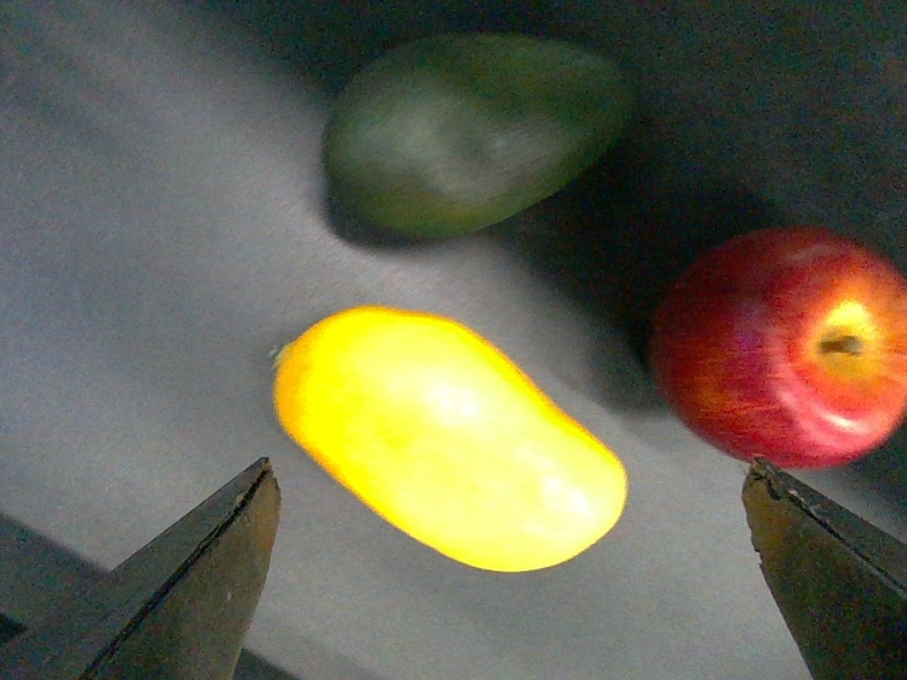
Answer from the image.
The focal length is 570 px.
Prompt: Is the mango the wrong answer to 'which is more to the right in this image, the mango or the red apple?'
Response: yes

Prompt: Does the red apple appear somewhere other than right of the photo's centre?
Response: no

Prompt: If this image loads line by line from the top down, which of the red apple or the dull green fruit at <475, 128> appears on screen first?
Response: the dull green fruit

